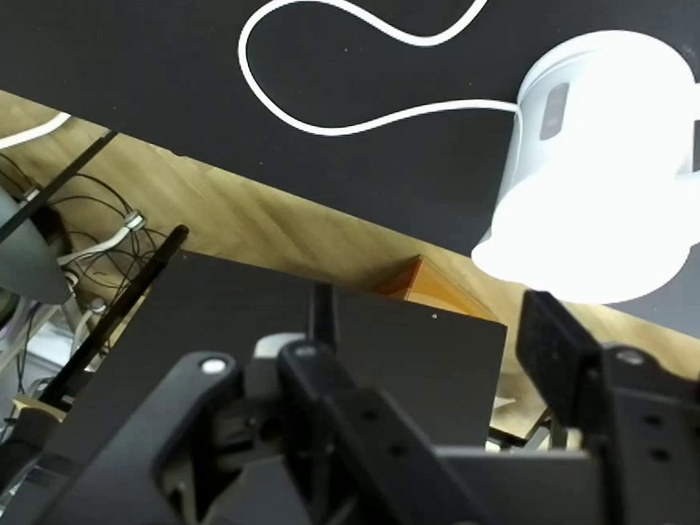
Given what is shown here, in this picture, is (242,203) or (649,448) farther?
(242,203)

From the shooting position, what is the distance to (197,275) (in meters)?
1.076

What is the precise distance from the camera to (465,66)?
1.753 feet

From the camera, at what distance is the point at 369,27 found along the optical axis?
0.538 m

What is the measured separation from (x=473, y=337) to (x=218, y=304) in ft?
1.434

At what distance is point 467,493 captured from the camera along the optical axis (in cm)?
7.8

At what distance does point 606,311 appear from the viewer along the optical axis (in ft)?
5.774

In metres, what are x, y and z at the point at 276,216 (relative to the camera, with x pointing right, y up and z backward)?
(-0.244, 0.153, -1.940)

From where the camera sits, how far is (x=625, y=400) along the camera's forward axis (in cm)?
10.4

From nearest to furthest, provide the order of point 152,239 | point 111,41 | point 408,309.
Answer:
point 111,41
point 408,309
point 152,239

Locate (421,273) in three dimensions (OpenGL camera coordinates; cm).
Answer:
(21.7, -3.3, -182.0)

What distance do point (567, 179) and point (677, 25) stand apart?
18.9 centimetres

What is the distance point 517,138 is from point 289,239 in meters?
1.577

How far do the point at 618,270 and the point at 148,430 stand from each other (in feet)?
1.230

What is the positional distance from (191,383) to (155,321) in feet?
3.123

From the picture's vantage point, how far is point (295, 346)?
0.126 m

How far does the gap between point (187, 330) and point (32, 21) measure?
0.521m

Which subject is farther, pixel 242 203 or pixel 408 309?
pixel 242 203

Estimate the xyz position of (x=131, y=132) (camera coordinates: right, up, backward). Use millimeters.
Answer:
(-280, 166, -744)

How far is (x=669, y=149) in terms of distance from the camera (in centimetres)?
38.2

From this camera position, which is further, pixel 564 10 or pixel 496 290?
pixel 496 290

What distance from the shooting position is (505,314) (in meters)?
1.893

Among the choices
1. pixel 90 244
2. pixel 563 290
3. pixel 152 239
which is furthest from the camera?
pixel 90 244
